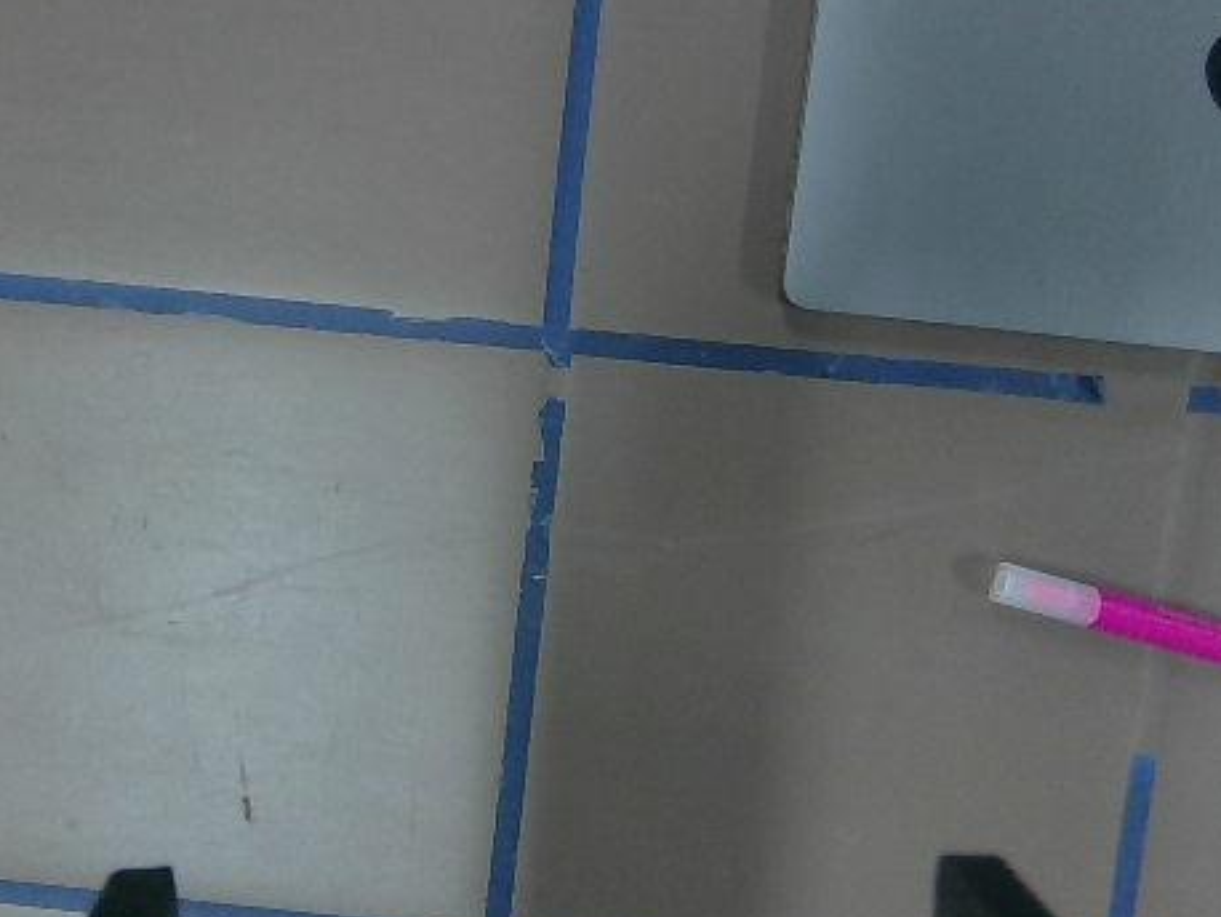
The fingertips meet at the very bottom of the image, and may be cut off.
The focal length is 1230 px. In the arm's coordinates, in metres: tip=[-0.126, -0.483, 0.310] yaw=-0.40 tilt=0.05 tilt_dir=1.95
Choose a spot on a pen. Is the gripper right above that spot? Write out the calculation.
Pen: pixel (1022, 587)
Spot straight below the gripper: (511, 533)
Offset right in the picture ≈ 0.191 m
Offset up in the picture ≈ -0.019 m
Picture right, in the arm's axes = (cos(yaw), sin(yaw)) = (cos(-0.40), sin(-0.40)) = (0.921, -0.389)
Picture up, in the arm's axes = (-sin(yaw), cos(yaw)) = (0.389, 0.921)
Move = offset right * picture right + offset up * picture up = 0.191 * (0.921, -0.389) + (-0.019) * (0.389, 0.921) = (0.169, -0.092) m
New position = tip + move = (-0.126, -0.483) + (0.169, -0.092) = (0.043, -0.575) m
Distance to move = sqrt(0.169^2 + (-0.092)^2) = 0.192 m
Lined up (within 0.02 m)? 0.192 >= 0.02, so no
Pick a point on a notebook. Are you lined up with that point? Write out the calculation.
Notebook: pixel (1051, 118)
Spot straight below the gripper: (511, 533)
Offset right in the picture ≈ 0.195 m
Offset up in the picture ≈ 0.153 m
Picture right, in the arm's axes = (cos(yaw), sin(yaw)) = (cos(-0.40), sin(-0.40)) = (0.921, -0.389)
Picture up, in the arm's axes = (-sin(yaw), cos(yaw)) = (0.389, 0.921)
Move = offset right * picture right + offset up * picture up = 0.195 * (0.921, -0.389) + 0.153 * (0.389, 0.921) = (0.239, 0.065) m
New position = tip + move = (-0.126, -0.483) + (0.239, 0.065) = (0.113, -0.418) m
Distance to move = sqrt(0.239^2 + 0.065^2) = 0.248 m
Lined up (within 0.02 m)? 0.248 >= 0.02, so no
